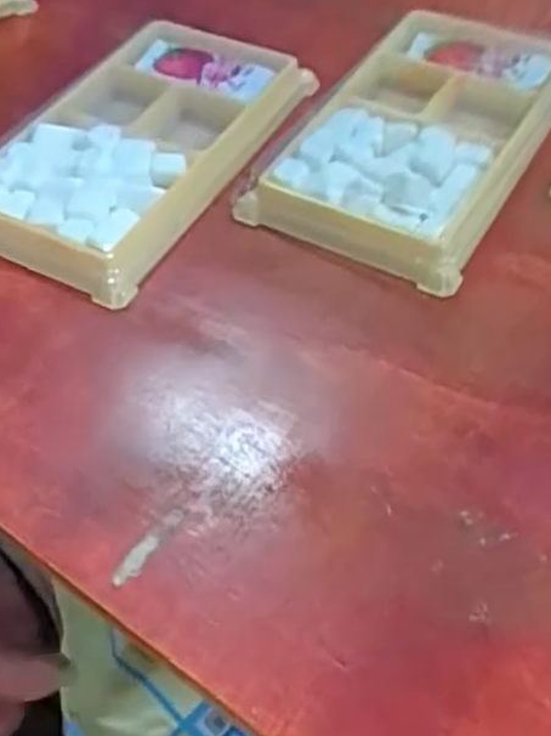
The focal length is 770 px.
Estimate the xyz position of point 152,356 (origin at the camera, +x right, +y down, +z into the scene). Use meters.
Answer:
(-0.038, -0.003, 0.238)

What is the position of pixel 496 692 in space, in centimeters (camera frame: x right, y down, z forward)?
(5.0, 7.3, 17.3)

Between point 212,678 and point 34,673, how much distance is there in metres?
0.131

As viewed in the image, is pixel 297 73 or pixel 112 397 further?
pixel 297 73

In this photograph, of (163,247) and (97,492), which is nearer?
(97,492)

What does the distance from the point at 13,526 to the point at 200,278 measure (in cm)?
10.0

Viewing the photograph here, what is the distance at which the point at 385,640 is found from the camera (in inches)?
7.13

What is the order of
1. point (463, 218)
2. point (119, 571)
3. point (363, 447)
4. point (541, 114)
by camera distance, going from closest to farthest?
point (119, 571), point (363, 447), point (463, 218), point (541, 114)

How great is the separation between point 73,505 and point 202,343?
0.065 metres

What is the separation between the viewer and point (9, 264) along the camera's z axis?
0.261 m

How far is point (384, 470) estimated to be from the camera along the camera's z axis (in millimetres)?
208

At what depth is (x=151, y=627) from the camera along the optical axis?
182 millimetres

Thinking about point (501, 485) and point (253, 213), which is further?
point (253, 213)

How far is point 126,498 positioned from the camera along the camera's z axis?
20.5 cm

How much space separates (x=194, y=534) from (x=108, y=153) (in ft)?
0.477

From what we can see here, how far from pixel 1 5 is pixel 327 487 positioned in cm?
29.5

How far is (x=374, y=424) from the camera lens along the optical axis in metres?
0.216

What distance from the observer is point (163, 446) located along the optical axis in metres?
0.215

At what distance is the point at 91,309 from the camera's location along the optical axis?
9.75 inches

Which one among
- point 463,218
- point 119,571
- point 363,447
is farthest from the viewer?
point 463,218

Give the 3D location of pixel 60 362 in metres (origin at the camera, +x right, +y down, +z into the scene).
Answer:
(-0.066, -0.002, 0.236)

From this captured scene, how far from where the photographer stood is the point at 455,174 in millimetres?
266

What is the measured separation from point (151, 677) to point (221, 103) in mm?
235
